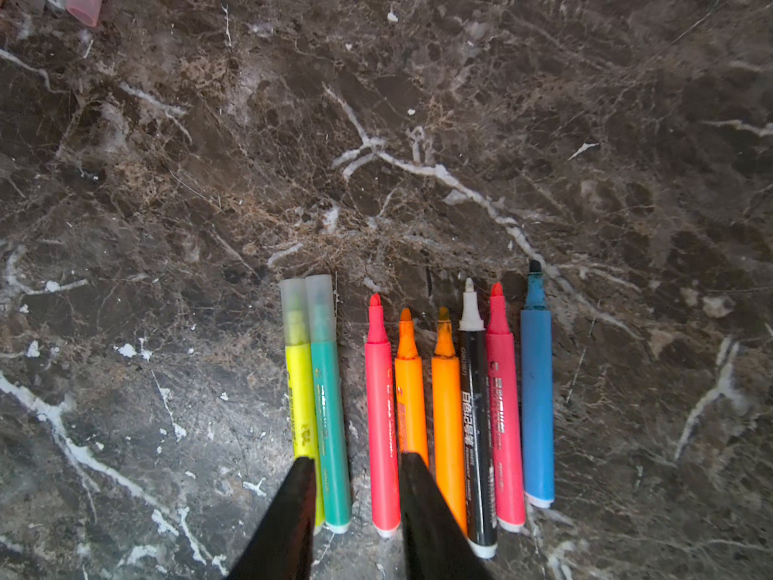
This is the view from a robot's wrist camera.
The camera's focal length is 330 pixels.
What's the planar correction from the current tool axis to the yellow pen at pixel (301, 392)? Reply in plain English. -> The sideways and vertical offset from the gripper's axis to the yellow pen at pixel (301, 392) is 1.2 inches left and 1.6 inches down.
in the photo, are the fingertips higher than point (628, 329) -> No.
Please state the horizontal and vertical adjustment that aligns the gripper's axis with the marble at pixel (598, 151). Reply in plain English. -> The sideways and vertical offset from the gripper's axis to the marble at pixel (598, 151) is 5.5 inches right and 2.8 inches up.
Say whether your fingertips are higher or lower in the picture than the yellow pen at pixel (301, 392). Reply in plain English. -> The fingertips are lower in the picture.
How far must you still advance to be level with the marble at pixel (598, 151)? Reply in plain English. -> Close to 5.5 inches.
